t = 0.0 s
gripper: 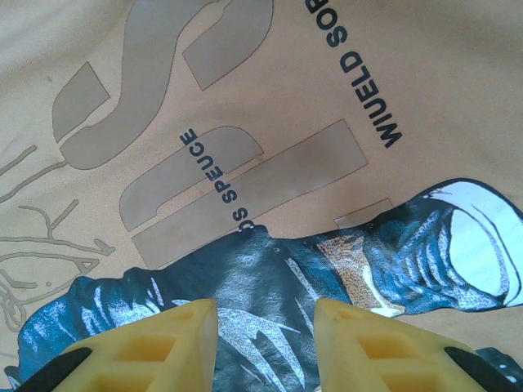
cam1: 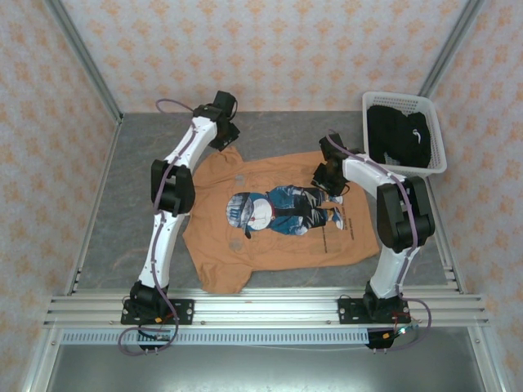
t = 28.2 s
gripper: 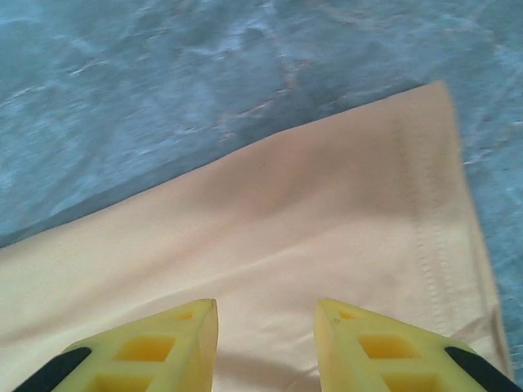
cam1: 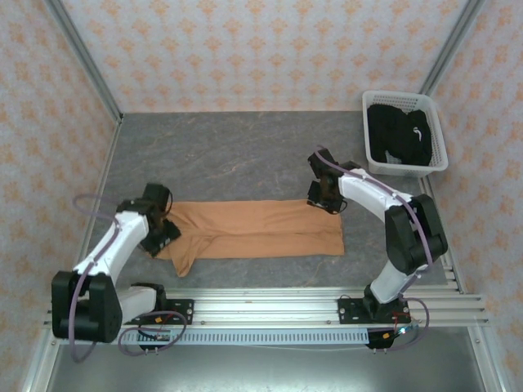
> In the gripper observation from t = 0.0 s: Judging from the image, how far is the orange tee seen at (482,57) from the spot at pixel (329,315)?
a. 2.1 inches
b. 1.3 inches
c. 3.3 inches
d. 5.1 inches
c
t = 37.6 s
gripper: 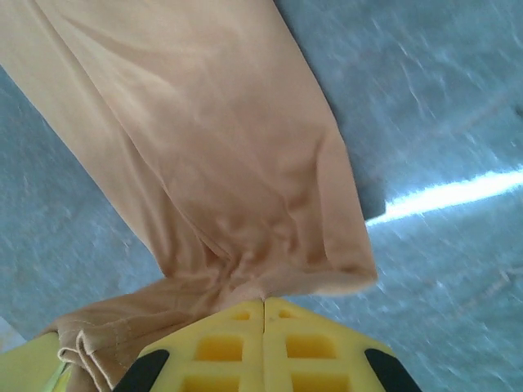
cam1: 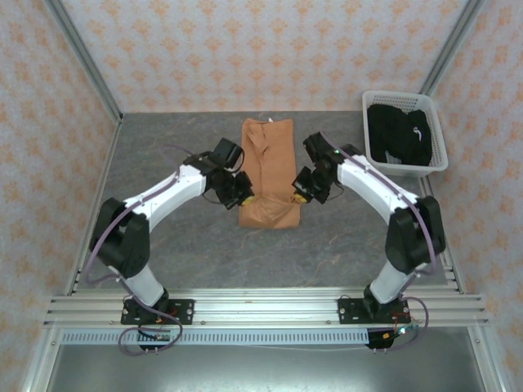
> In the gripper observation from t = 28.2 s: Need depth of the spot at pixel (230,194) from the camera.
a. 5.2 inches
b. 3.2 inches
a
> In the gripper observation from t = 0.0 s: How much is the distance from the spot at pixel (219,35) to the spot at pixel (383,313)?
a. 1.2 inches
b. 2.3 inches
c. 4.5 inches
c
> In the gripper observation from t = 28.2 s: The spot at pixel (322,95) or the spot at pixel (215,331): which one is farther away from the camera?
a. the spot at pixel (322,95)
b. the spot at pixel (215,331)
a
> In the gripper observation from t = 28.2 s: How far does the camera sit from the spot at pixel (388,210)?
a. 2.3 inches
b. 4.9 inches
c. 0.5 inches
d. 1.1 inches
b
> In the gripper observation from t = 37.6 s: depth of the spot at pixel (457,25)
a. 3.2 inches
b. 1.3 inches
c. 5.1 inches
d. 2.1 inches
c
